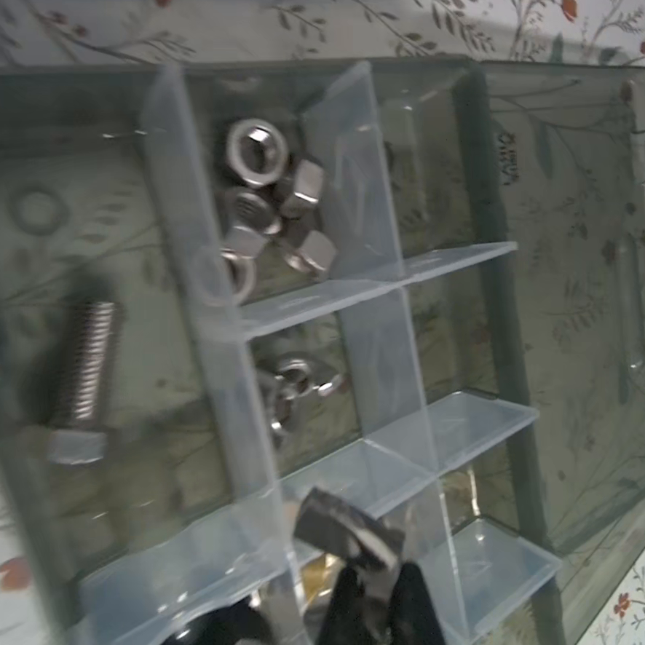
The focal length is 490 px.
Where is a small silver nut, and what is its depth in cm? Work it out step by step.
Position in the image: (301, 183)
Opposite edges: (279, 214), (320, 166)
Size in pixels = √((320 - 279)² + (214 - 166)²) = 63 px
True size ≈ 2.4 cm
Depth = focal length · true size / size in pixels = 490 · 2.4 / 63 = 18.7 cm
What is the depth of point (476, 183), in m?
0.227
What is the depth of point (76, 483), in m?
0.175
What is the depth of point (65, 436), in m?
0.151
